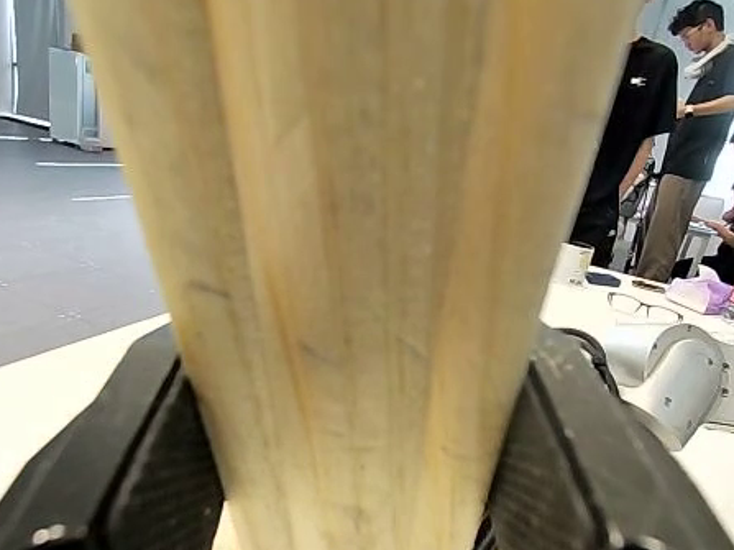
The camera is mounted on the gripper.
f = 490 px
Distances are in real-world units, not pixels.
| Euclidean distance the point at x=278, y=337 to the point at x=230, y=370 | 9 millimetres |
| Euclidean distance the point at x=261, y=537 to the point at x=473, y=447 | 40 millimetres |
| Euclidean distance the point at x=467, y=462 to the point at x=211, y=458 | 37 millimetres |
